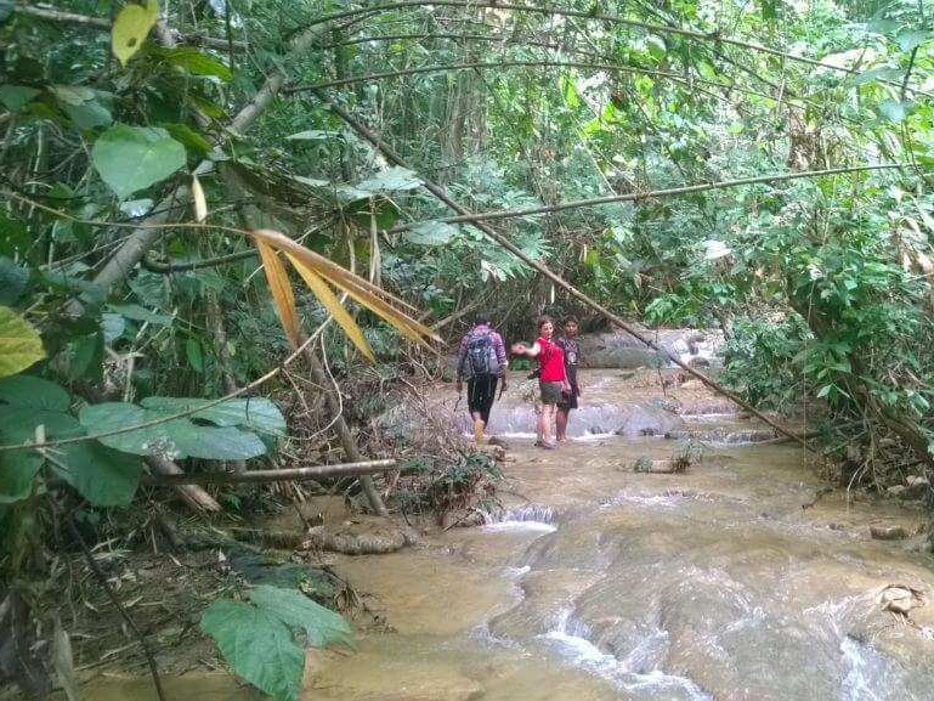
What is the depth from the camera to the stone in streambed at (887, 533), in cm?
549.2
